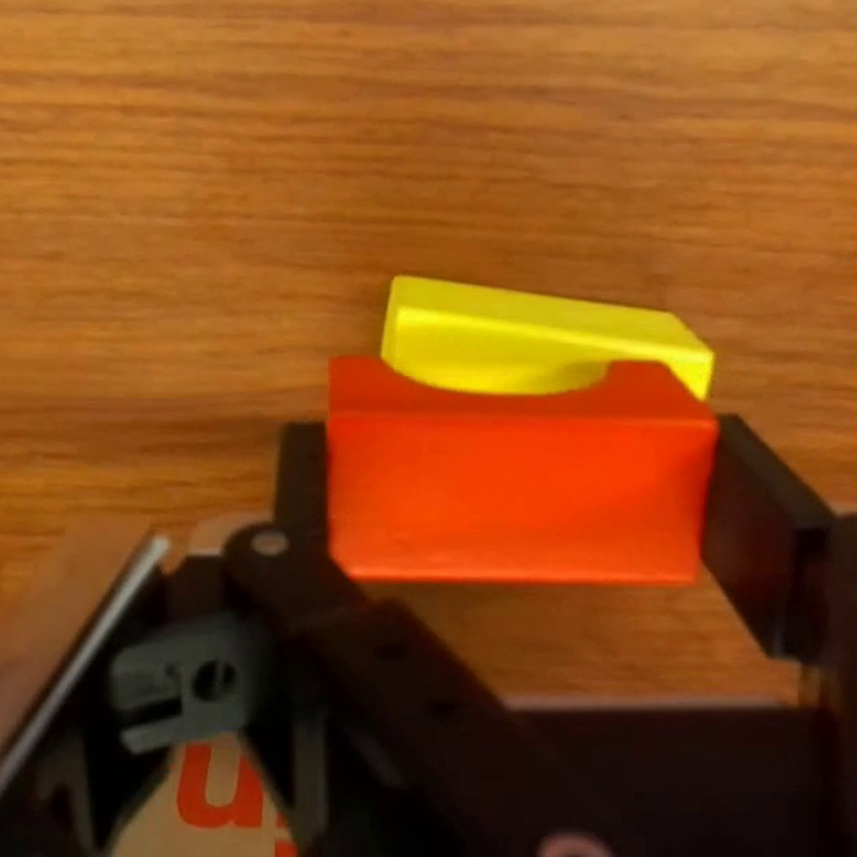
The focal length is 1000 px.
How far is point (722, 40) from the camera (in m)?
0.21
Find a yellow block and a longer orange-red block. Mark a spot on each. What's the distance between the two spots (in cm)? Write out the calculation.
Yellow block: pixel (480, 339), depth ≈ 19.8 cm
Longer orange-red block: pixel (487, 485), depth ≈ 15.8 cm
Gap across the image ≈ 2.5 cm
Depth gap = 19.8 − 15.8 = 4.0 cm
Distance = √(gap across the image² + depth gap²) = √(2.5² + 4.0²) = 4.7 cm
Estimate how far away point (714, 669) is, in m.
0.25
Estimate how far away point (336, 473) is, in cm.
15.7
